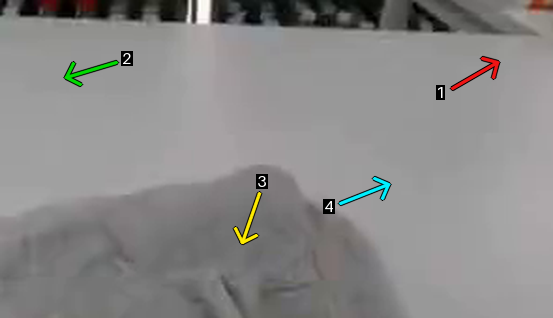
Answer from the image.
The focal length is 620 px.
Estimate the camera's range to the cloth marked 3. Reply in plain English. Around 0.261 meters.
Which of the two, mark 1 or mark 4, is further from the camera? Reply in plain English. The more distant is mark 1.
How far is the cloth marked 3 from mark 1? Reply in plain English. Looks like 0.421 meters.
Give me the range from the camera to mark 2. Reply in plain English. Mark 2 sits about 0.458 meters away.
